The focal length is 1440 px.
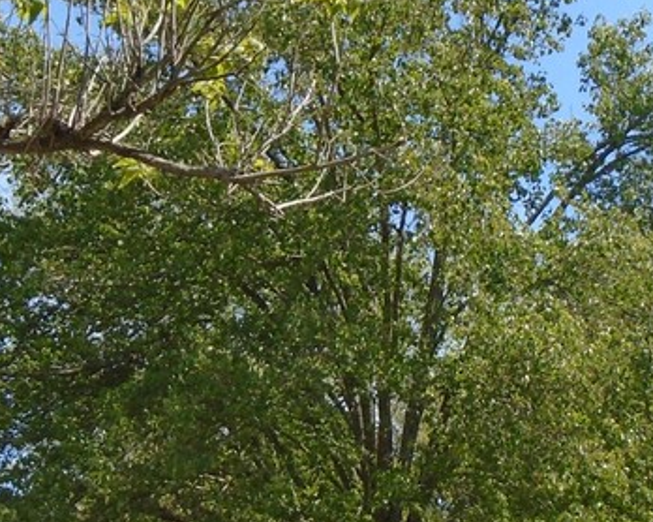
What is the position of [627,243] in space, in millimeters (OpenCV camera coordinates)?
(3860, -238, 18261)

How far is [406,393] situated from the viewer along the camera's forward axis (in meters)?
17.1

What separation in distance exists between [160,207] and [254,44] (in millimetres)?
10931

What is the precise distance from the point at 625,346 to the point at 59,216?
24.1 feet

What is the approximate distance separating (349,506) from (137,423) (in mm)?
2792

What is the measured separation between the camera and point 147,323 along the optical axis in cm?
1862

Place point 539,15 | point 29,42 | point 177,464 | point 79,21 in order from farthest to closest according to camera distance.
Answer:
point 539,15
point 177,464
point 29,42
point 79,21

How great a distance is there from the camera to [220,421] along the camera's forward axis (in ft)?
54.3

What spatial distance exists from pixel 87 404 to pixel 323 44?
20.0 ft

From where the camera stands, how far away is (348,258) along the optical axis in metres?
17.9

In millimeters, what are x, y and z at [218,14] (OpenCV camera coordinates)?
(-482, -1115, 6693)

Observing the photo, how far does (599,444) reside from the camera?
16696 millimetres

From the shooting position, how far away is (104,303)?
18423mm

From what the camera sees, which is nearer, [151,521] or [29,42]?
[29,42]

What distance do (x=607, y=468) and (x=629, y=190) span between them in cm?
669

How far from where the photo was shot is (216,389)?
16129mm

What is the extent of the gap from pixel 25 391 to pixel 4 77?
1083 centimetres

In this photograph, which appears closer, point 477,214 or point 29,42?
point 29,42

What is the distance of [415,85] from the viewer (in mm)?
17582

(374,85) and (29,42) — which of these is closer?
(29,42)

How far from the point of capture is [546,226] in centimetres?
1875

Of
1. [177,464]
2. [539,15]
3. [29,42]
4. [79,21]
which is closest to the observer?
[79,21]

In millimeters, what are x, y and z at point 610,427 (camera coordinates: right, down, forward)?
(3425, 1999, 17078)
